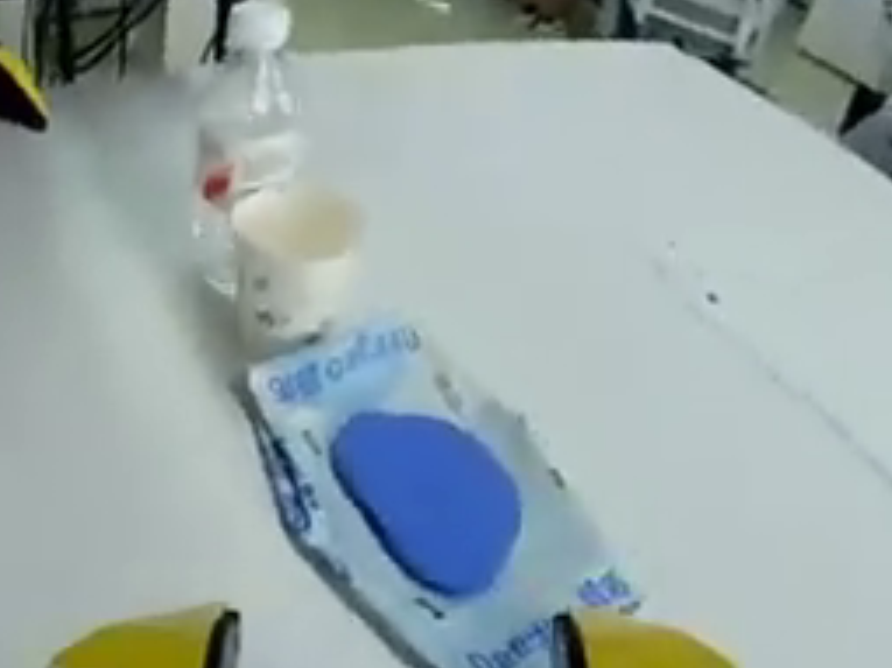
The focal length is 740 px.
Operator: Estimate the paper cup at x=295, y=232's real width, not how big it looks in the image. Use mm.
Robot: 62 millimeters
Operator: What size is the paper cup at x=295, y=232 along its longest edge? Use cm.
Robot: 8.8 centimeters
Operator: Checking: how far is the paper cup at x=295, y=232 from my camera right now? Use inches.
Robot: 14.9 inches
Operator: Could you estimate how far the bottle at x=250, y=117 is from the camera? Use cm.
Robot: 38.3 centimeters
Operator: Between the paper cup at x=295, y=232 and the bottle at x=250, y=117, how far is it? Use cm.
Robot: 6.9 centimeters
